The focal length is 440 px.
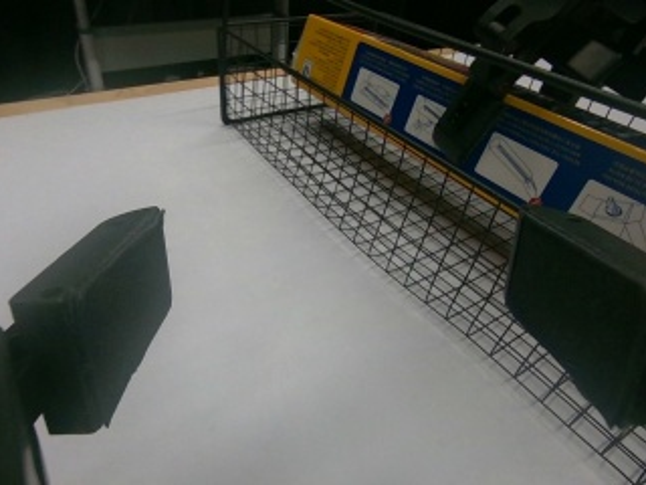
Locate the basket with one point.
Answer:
(358, 192)

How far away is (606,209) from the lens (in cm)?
18.6

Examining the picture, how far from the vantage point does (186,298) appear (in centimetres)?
21.3

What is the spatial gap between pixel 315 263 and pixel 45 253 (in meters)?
0.143

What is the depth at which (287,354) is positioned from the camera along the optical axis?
0.637 ft

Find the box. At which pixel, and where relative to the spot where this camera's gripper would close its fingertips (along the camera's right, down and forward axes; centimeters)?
(531, 152), offset (9.7, -3.8, 10.2)

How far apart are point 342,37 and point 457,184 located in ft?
0.453

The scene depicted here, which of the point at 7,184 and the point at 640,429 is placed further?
the point at 7,184

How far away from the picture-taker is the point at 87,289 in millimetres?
68

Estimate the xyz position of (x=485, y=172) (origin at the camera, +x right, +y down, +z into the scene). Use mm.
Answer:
(84, -36, 230)

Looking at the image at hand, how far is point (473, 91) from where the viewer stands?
0.732ft

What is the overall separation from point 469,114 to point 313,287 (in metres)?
0.120

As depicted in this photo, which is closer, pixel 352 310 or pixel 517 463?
pixel 517 463

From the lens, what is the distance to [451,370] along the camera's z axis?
0.198 m

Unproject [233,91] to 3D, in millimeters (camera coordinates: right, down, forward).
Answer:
(-89, -149, 431)

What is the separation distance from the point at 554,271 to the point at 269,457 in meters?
0.119

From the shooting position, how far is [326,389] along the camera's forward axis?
0.183m

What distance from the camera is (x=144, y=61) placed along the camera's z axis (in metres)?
1.668

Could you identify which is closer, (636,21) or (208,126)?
(636,21)
